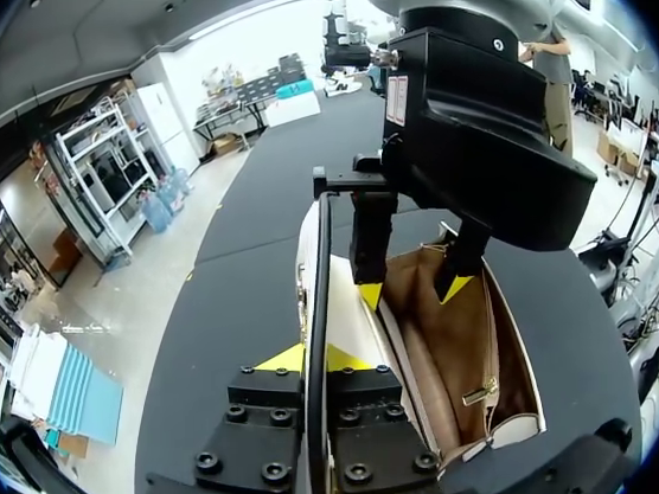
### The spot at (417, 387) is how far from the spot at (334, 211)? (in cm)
36.0cm

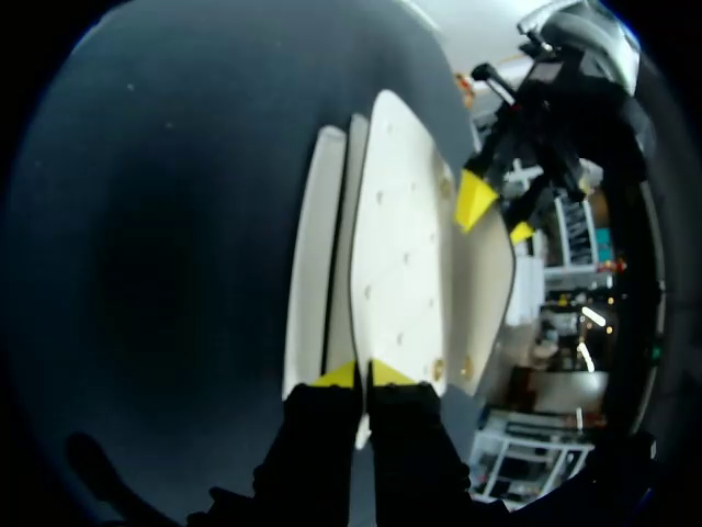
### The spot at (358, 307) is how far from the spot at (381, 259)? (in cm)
2.9cm

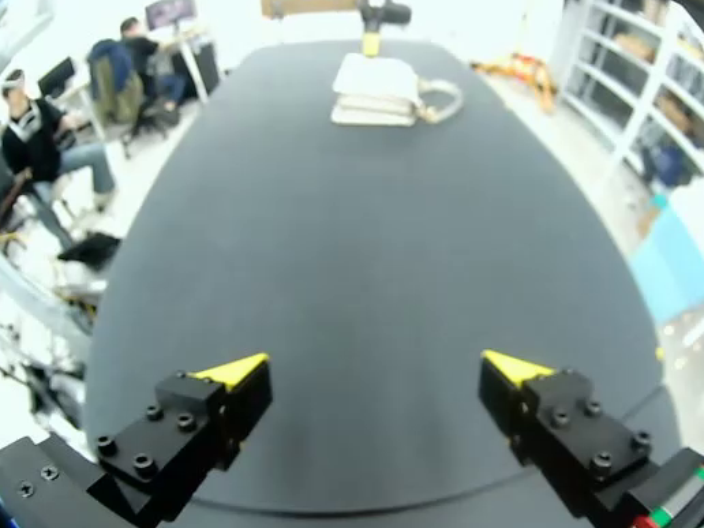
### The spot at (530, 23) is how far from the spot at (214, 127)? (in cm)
338.6cm

